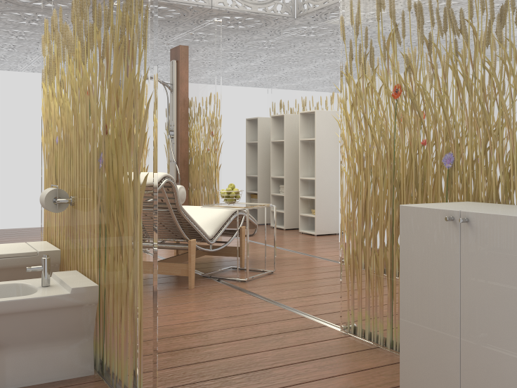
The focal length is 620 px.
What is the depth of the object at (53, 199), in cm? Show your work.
Opposite edges: (39, 199), (71, 199)
True size: about 15.5 cm
Apparent size = 71 - 39 = 32 px
Depth = focal length * true size / apparent size = 620 * 15.5 / 32 = 300.3 cm
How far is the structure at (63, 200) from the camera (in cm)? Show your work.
Opposite edges: (53, 199), (72, 201)
True size: about 9.4 cm
Apparent size = sqrt((72 - 53)^2 + (201 - 199)^2) = 19 px
Depth = focal length * true size / apparent size = 620 * 9.4 / 19 = 306.7 cm
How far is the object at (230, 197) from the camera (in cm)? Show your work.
Opposite edges: (219, 193), (241, 193)
True size: about 16.8 cm
Apparent size = 241 - 219 = 22 px
Depth = focal length * true size / apparent size = 620 * 16.8 / 22 = 473.5 cm
